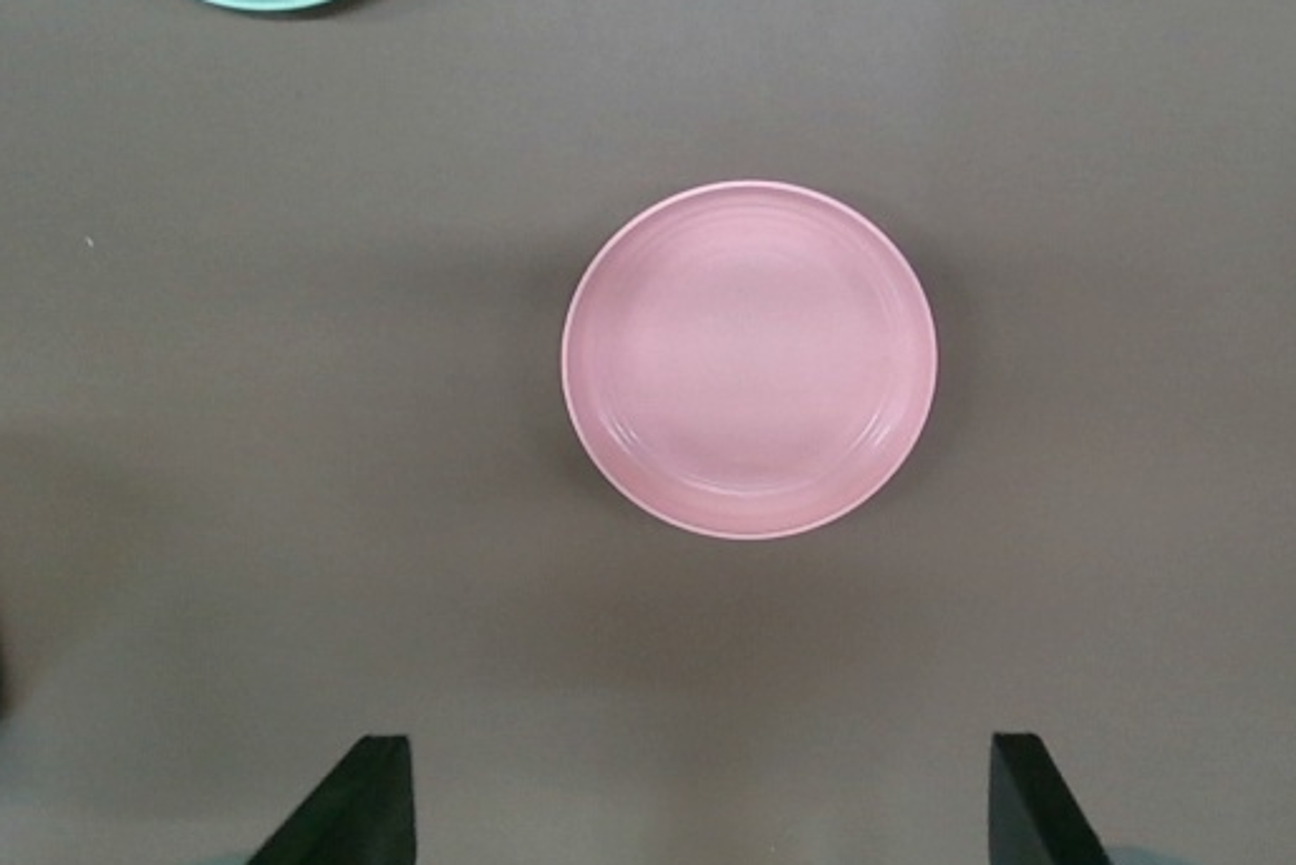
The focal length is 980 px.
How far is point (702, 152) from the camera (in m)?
0.508
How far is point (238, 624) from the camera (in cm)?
58.0
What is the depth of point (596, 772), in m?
0.624
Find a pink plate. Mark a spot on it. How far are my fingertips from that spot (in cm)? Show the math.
Where the fingertips would meet: at (705, 753), depth: about 16.4 cm
Pink plate: at (750, 346), depth: about 54.0 cm
Ahead = object depth - fingertip depth = 54.0 - 16.4 = 37.6 cm
Right of the fingertips: about 0.1 cm
Down from the fingertips: about -8.3 cm
Straight-line distance = sqrt(ahead^2 + right^2 + down^2) = sqrt(37.6^2 + 0.1^2 + (-8.3)^2) = 38.5 cm
